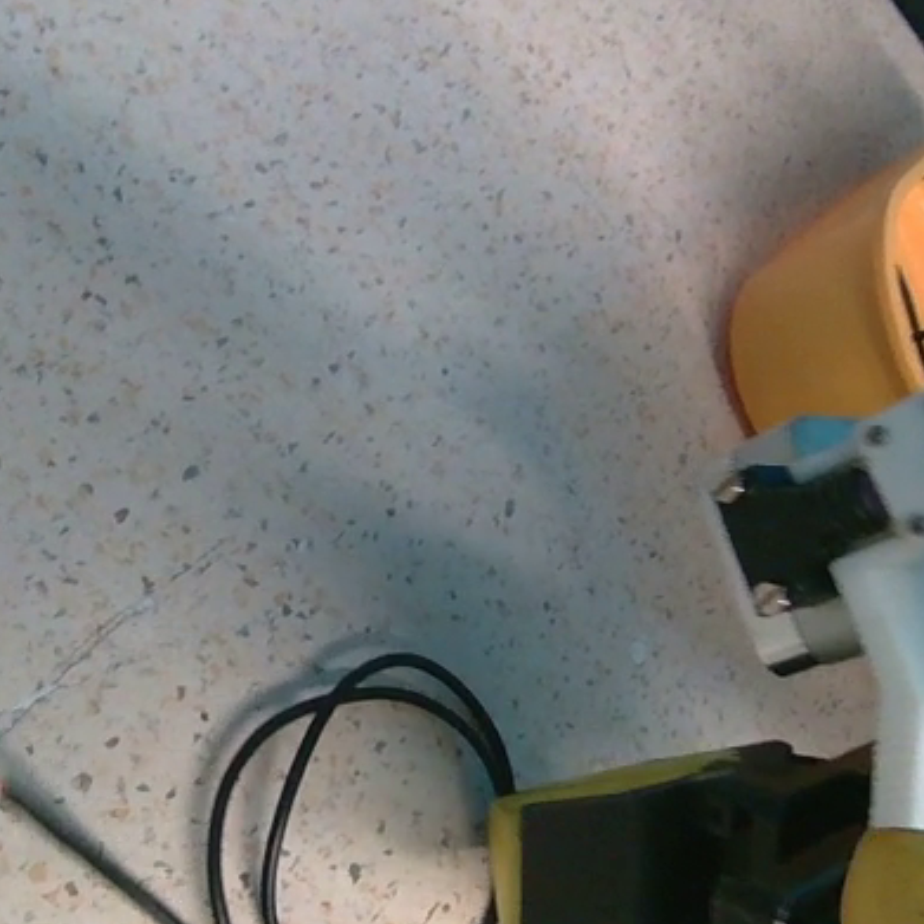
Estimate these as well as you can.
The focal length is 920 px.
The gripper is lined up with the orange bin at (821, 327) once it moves 13.7 cm right and 0.0 cm up.
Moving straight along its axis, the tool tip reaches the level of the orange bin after 22.4 cm.
